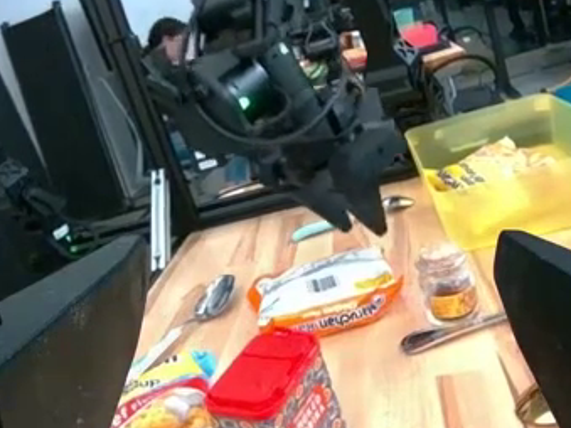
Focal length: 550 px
[INFO] Image vertical correction to aim the jaws at the red-lidded spice container located at (273, 403): Down
[INFO] the red-lidded spice container located at (273, 403) sideways distance from gripper: Left by 1.7 cm
